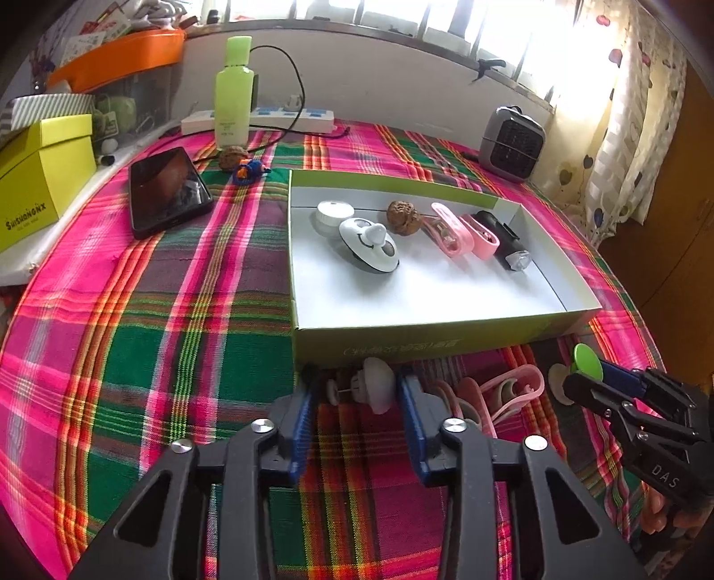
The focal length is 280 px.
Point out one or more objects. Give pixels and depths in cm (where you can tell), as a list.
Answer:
- phone [167,191]: 18.9 cm
- yellow box [40,179]
- small white mushroom-shaped knob [375,390]: 10.8 cm
- loose walnut [232,158]: 22.5 cm
- power strip [285,119]: 33.8 cm
- green bottle [232,89]: 22.2 cm

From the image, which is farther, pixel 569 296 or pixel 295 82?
pixel 295 82

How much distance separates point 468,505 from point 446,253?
19.0 centimetres

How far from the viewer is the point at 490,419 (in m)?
0.11

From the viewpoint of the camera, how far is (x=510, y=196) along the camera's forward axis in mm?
360

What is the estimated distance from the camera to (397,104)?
496 mm

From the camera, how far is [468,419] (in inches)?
4.52

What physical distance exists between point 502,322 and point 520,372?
0.04 metres

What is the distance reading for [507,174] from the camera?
1.342 ft

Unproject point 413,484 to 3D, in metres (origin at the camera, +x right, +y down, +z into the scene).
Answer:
(0.026, 0.082, 0.103)

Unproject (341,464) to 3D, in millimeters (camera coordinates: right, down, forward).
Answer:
(-7, 70, 105)

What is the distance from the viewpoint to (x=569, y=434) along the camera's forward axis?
126 millimetres

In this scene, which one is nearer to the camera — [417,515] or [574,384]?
[417,515]

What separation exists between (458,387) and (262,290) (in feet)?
0.40

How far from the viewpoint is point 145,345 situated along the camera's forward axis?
0.12m

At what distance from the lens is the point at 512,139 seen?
0.36m

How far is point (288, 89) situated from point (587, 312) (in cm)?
62.7

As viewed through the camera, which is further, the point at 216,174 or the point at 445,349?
the point at 216,174
